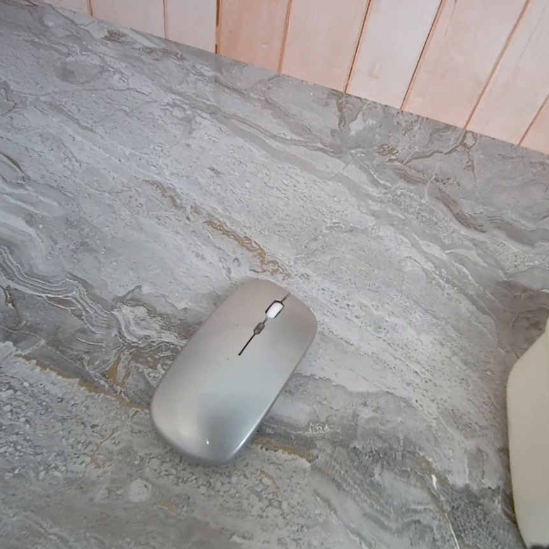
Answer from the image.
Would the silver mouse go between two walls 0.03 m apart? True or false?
false

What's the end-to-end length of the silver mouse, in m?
0.103 m

